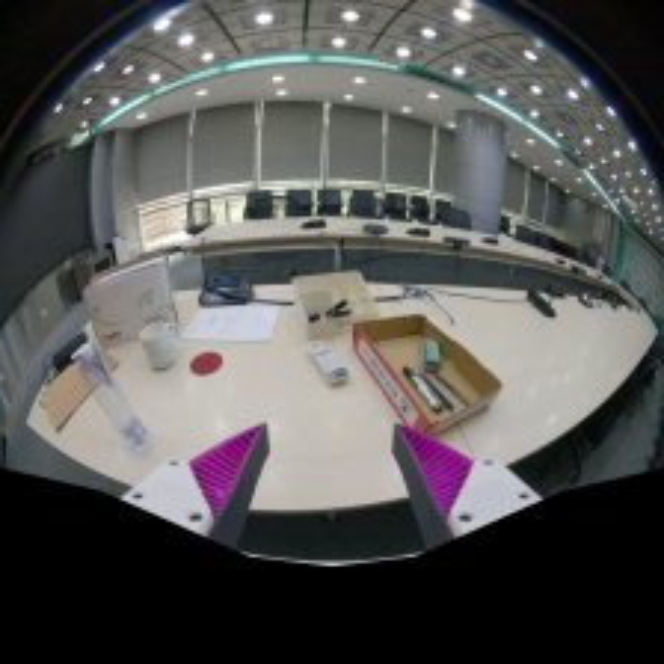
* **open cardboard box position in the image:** x=428, y=369
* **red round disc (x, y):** x=206, y=363
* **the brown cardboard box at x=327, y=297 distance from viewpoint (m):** 0.79
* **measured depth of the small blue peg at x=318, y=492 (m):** can't see any small blue peg
